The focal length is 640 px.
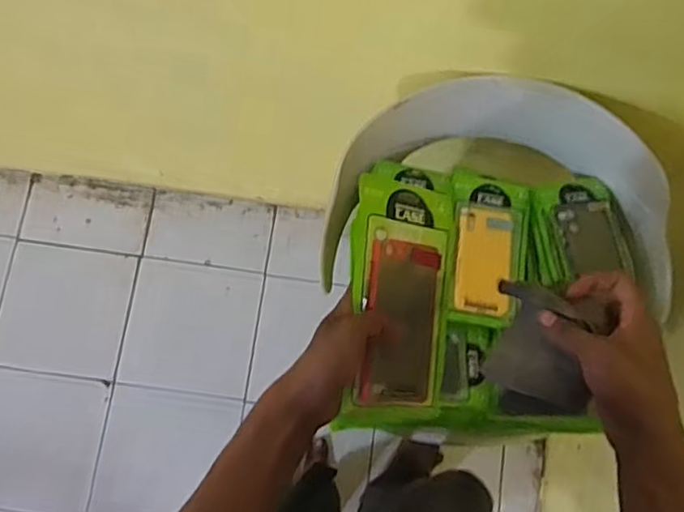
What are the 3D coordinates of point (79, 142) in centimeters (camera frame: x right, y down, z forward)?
(-57.8, -24.9, 141.0)

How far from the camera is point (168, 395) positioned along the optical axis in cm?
148.7

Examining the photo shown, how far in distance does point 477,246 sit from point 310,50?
71.0 centimetres

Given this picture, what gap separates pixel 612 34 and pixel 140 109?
3.201 feet

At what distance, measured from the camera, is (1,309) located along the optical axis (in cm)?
150.5

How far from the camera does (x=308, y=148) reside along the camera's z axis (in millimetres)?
1519

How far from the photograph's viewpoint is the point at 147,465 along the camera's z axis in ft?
4.78

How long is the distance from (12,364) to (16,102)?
0.60 m

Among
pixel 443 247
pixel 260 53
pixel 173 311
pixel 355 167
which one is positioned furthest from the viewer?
pixel 173 311

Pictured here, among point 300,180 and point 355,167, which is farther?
point 300,180

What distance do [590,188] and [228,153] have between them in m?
0.86

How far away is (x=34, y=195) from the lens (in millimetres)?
1554

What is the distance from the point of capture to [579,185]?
0.92 m

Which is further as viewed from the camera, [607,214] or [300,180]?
[300,180]

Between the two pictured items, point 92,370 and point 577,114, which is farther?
point 92,370

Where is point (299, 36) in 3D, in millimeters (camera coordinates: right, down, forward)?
(-91, -471, 1367)

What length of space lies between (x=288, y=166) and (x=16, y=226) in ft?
2.20

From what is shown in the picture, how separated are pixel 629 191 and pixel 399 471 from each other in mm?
841

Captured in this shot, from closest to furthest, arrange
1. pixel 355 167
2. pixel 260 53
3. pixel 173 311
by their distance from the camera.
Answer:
1. pixel 355 167
2. pixel 260 53
3. pixel 173 311

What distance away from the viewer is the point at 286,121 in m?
1.48

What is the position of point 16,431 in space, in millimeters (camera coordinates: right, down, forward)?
(-740, 399, 1454)

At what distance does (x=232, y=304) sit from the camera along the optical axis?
5.049 feet

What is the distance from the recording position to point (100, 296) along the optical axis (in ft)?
4.98
